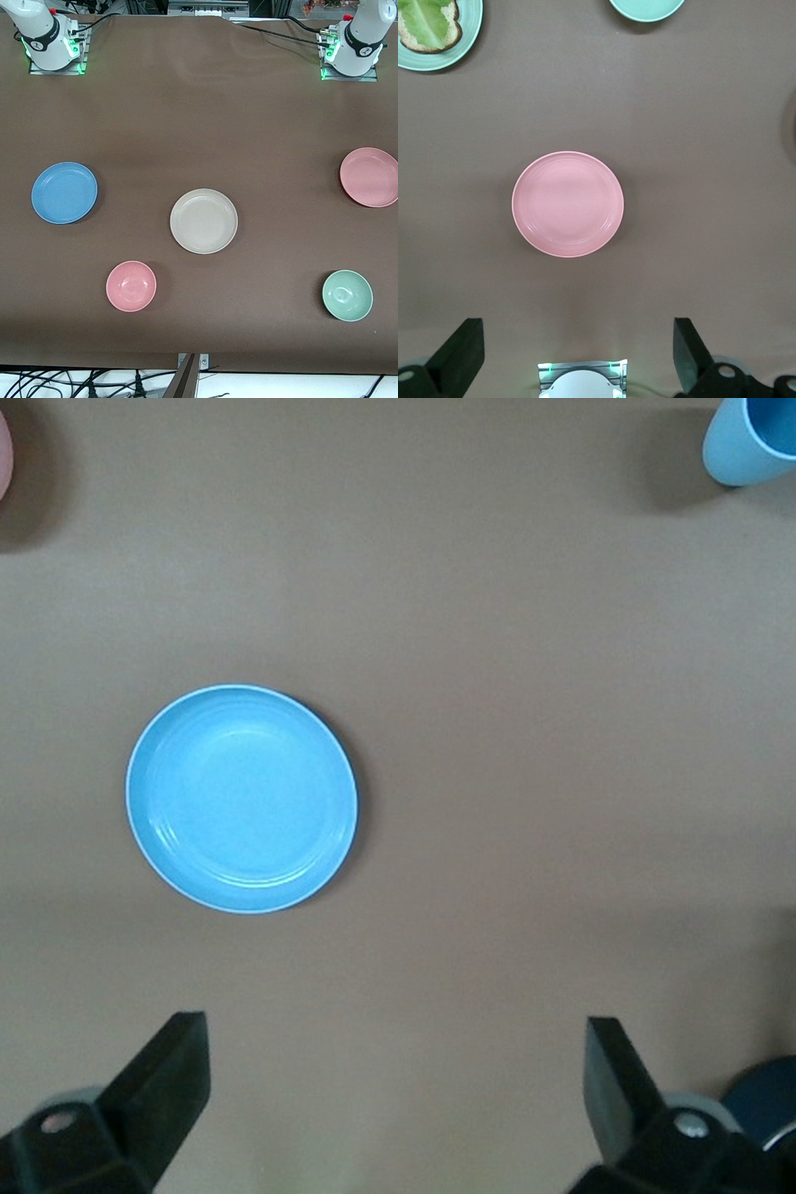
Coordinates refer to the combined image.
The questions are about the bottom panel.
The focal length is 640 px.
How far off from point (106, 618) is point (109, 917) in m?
0.270

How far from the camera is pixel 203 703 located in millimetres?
552

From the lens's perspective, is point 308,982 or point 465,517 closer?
point 465,517

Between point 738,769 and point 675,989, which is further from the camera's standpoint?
point 675,989

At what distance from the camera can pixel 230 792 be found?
1.880 ft

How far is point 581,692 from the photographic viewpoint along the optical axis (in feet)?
1.753

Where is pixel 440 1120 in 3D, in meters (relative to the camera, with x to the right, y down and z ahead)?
(0.042, 0.318, 0.623)

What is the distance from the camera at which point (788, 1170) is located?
0.301ft

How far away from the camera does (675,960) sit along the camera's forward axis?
57.2 centimetres

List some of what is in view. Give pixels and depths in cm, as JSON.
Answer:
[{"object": "blue plate", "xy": [241, 799], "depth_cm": 57.3}]

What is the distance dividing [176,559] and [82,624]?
3.92 inches

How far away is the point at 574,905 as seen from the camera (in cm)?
57.0

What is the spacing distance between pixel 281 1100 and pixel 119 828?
0.304 m

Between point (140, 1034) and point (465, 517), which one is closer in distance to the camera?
point (465, 517)

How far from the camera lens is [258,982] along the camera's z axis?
611mm

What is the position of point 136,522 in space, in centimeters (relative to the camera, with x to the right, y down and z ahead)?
(-21.4, -22.4, 54.2)

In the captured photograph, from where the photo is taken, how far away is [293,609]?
21.39 inches

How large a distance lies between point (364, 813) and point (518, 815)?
13.6cm
